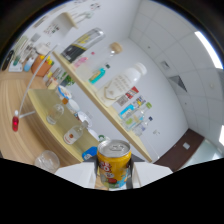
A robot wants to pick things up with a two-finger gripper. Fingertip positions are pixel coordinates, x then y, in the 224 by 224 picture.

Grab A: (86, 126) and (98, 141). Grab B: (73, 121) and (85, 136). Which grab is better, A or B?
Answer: B

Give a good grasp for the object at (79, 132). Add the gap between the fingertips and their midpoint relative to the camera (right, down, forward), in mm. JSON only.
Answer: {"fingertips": [[73, 120], [86, 136]], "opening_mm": 62, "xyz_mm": [-92, 47, 237]}

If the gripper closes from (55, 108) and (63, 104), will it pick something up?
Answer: Yes

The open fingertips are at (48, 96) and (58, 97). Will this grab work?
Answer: No

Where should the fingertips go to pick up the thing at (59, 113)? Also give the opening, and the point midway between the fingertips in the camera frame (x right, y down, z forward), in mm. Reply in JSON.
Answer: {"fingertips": [[55, 99], [63, 114]], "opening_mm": 59, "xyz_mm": [-154, -18, 220]}

